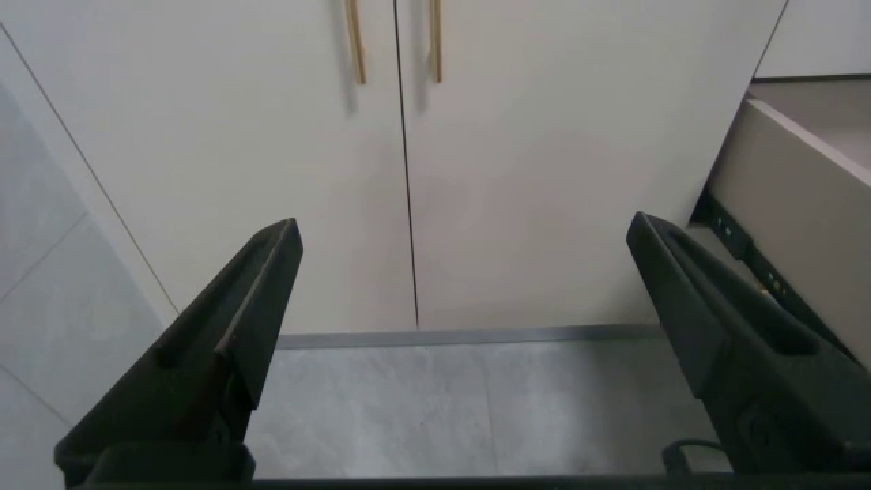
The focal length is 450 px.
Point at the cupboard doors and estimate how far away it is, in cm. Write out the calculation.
Location: (546, 162)
Edge pixels: (408, 164), (711, 164)
Apparent size = 711 − 408 = 303 px
Physical size ≈ 39.0 cm
Depth = focal length × physical size ÷ apparent size = 450 × 39.0 ÷ 303 = 57.9 cm
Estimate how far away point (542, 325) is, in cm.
77.2
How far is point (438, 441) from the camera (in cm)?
73.5
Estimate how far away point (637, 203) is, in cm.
60.6
